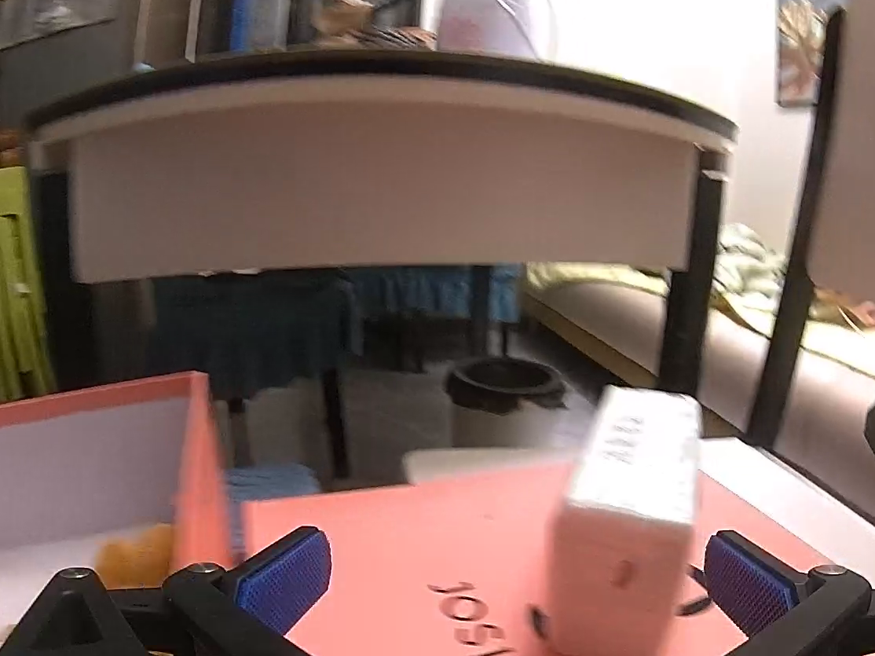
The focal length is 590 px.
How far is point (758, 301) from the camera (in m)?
1.267
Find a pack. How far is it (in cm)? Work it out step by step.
Location: (628, 526)
Edges: (556, 513), (692, 540)
Span in the image = √((692 − 556)² + (540 − 513)²) = 139 px
True span ≈ 4.8 cm
Distance = focal length × true span ÷ span in the image = 590 × 4.8 ÷ 139 = 20.4 cm
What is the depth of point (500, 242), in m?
0.547
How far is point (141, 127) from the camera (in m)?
0.397
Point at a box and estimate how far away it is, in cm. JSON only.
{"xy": [51, 463], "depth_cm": 28.7}
